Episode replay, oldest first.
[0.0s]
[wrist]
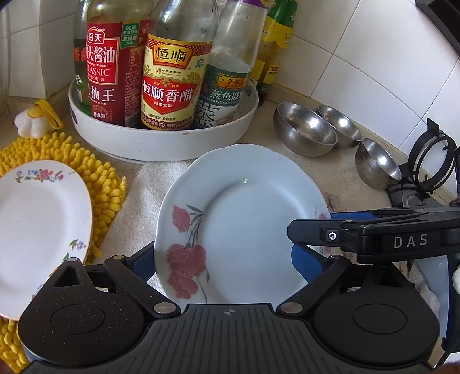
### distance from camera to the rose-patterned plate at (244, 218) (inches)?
Along the camera's viewing axis, the rose-patterned plate at (244, 218) is 6.5 inches out.

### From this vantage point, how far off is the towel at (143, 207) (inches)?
The towel at (143, 207) lies at roughly 8.1 inches from the camera.

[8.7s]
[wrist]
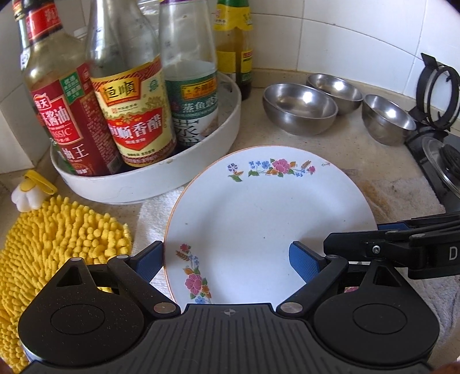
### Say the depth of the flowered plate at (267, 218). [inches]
From the viewpoint of this photo, the flowered plate at (267, 218) is 6.3 inches away.

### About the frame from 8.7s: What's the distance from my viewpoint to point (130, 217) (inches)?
Judging by eye, point (130, 217) is 8.7 inches from the camera.

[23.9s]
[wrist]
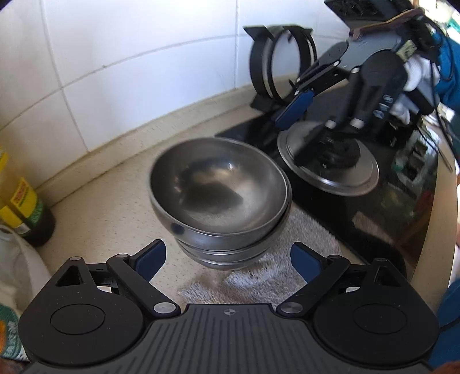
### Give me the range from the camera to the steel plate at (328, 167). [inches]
The distance from the camera to the steel plate at (328, 167) is 12.8 inches.

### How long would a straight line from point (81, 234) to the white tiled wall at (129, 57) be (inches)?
Going straight from point (81, 234) to the white tiled wall at (129, 57) covers 10.6 inches.

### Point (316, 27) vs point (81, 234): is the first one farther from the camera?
yes

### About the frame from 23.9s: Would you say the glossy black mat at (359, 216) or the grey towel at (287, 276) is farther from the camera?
Comparing the glossy black mat at (359, 216) with the grey towel at (287, 276), the object at greater depth is the glossy black mat.

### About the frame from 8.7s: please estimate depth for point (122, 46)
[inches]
Relative to the camera, point (122, 46) sits at a depth of 4.5 inches.

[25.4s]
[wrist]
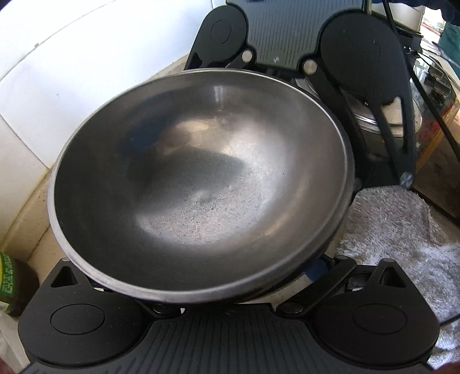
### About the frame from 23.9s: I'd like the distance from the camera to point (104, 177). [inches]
From where the picture was taken, point (104, 177) is about 12.7 inches away.

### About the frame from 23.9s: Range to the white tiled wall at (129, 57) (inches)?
The estimated depth of the white tiled wall at (129, 57) from the camera is 9.8 inches.

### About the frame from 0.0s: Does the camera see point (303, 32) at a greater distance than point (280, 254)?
yes

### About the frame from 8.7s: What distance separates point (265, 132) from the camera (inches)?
Point (265, 132) lies at roughly 12.4 inches from the camera.

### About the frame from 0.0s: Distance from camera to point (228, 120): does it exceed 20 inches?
no

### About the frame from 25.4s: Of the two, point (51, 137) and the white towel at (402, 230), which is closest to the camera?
Point (51, 137) and the white towel at (402, 230) differ in depth, and the closer of them is the white towel at (402, 230).

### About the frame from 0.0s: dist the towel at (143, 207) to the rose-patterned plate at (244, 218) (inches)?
From the towel at (143, 207) to the rose-patterned plate at (244, 218) it is 4.2 inches.

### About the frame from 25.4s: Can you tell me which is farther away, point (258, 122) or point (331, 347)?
Of point (258, 122) and point (331, 347), the one with the larger depth is point (258, 122).

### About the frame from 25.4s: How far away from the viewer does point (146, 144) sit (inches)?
Point (146, 144) has a depth from the camera of 4.9 inches.

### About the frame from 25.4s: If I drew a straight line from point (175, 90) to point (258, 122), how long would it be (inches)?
Between point (175, 90) and point (258, 122), the distance is 2.1 inches.

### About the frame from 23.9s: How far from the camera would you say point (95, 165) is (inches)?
The camera is separated from point (95, 165) by 12.1 inches.

